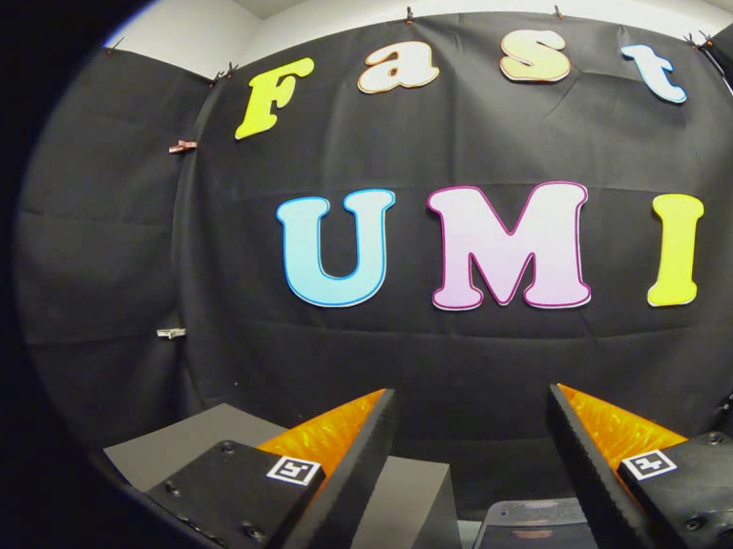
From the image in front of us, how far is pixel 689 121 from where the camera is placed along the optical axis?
393mm

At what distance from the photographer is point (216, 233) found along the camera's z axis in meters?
1.023

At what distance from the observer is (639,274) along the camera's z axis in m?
0.505

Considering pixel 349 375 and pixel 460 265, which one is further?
pixel 349 375

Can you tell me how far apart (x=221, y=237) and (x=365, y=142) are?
0.605 meters

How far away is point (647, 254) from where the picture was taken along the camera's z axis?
493mm

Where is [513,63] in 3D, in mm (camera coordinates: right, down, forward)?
(335, -679, 603)

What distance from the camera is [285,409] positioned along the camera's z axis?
3.117 feet

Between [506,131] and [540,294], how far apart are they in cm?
46.4

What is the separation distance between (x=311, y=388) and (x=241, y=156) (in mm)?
885

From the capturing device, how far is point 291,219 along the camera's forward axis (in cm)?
87.5

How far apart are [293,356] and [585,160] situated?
996 millimetres

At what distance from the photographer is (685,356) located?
0.448 metres

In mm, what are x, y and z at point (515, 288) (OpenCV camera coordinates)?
(326, 37, 632)

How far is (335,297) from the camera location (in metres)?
0.825

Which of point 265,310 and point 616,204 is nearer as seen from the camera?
point 616,204

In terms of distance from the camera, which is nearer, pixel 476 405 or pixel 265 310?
pixel 476 405

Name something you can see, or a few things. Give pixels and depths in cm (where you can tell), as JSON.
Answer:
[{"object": "black cloth wall", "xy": [474, 361], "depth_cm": 68.3}, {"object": "grey flat-topped box", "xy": [182, 447]}]
